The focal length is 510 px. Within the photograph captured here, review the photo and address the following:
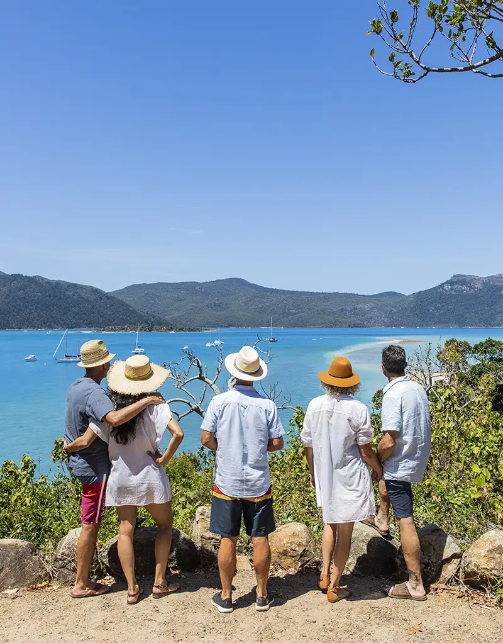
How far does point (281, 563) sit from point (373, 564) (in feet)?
2.48

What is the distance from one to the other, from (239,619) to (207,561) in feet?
3.17

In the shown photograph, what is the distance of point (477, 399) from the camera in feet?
25.2

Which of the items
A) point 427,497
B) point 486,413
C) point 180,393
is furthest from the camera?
point 180,393

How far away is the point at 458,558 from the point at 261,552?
1.56 m

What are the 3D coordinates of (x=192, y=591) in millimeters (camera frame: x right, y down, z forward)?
(-450, 2040, 3885)

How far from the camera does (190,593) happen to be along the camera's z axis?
384cm

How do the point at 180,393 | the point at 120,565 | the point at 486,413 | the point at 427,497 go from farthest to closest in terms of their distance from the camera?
the point at 180,393 > the point at 486,413 > the point at 427,497 > the point at 120,565

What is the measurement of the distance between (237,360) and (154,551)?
1.64 m

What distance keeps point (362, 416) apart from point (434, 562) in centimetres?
135

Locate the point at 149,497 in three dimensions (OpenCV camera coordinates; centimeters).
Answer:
(-73, 126, 365)

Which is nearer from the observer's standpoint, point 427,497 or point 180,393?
point 427,497

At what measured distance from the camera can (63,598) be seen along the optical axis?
3.79 meters

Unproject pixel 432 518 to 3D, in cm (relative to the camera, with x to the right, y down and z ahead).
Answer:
(170, 184, 481)

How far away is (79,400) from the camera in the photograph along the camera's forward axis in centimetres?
369

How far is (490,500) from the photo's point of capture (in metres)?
4.90

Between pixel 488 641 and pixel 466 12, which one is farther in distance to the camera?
pixel 466 12

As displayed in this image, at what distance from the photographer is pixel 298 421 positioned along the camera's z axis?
22.5ft

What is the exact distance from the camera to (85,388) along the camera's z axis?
369 cm

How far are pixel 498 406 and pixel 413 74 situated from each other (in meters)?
18.2

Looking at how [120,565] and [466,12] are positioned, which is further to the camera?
[466,12]

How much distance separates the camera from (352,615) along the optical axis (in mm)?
3479

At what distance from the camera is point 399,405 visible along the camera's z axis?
3.56m
